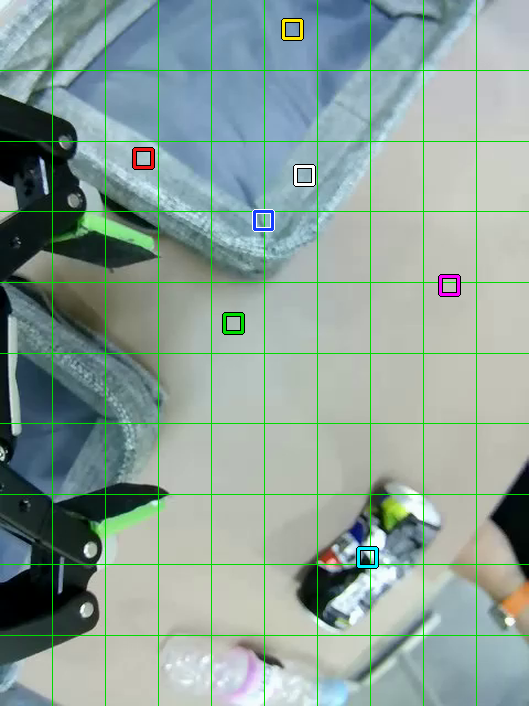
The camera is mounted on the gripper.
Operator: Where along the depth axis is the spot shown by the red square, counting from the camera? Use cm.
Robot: I'd estimate 22.1 cm.
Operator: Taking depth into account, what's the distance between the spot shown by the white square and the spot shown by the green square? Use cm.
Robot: 10.2 cm or so.
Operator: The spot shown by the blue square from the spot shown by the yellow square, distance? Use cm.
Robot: 15.6 cm or so.
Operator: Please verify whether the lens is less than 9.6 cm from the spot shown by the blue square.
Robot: No
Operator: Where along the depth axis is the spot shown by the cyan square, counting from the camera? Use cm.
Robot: Looks like 24.4 cm.
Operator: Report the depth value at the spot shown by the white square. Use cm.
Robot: That's 23.2 cm.
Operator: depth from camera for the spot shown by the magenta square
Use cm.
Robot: Looks like 26.4 cm.
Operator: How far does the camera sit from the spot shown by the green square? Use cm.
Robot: About 24.9 cm from the camera.
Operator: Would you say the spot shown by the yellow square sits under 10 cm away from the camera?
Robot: No
